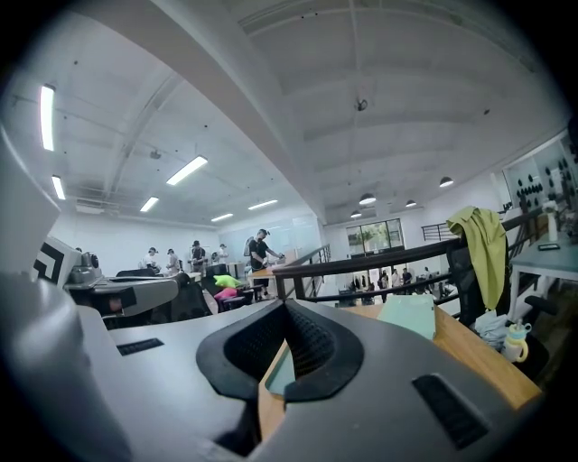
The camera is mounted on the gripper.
**Question:** Who's closer to the camera, the spot at pixel <184, 152> or the spot at pixel <328, 150>?
**Answer:** the spot at pixel <184, 152>

**Question:** From the camera, how far is the spot at pixel <334, 219>?
**Answer:** about 6.72m

**Question:** Would you say the spot at pixel <206, 137> or the spot at pixel <264, 211> is farther from the camera?
**Answer:** the spot at pixel <264, 211>

**Question:** What's the distance to the spot at pixel <160, 264> from the camera position?
**Answer:** about 3.99m

**Question:** Please report the distance between the lens and the spot at pixel <250, 226>.
**Answer:** about 6.22m

